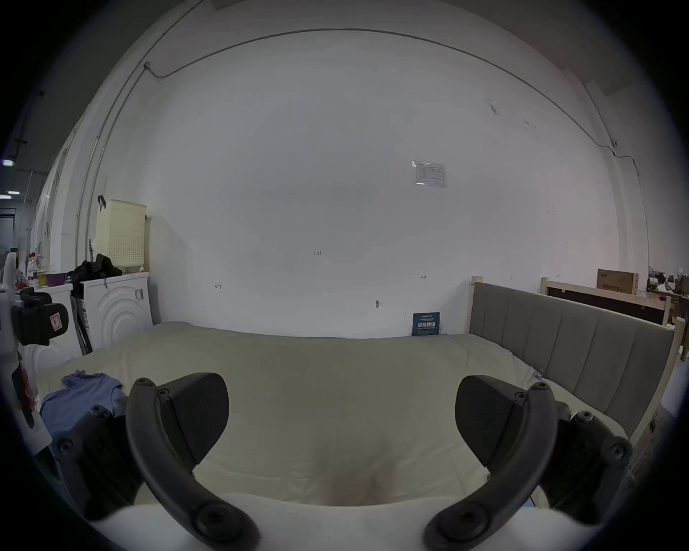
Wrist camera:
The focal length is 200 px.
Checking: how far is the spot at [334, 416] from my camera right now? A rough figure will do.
48 cm.

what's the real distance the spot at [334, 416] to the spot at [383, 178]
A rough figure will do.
117 cm.

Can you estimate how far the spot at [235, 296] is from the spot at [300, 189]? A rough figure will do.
75 cm.

